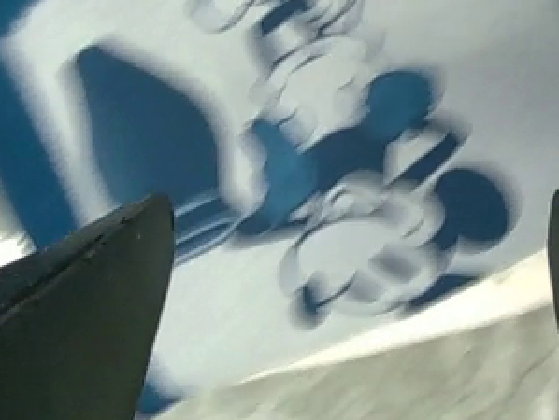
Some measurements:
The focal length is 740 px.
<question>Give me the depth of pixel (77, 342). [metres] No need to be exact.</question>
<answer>Close to 0.11 m.</answer>
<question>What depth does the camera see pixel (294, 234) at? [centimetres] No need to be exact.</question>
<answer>Looks like 24 cm.</answer>
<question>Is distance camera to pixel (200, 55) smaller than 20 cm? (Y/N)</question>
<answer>N</answer>
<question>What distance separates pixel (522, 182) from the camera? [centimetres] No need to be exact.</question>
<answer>Somewhere near 23 cm.</answer>
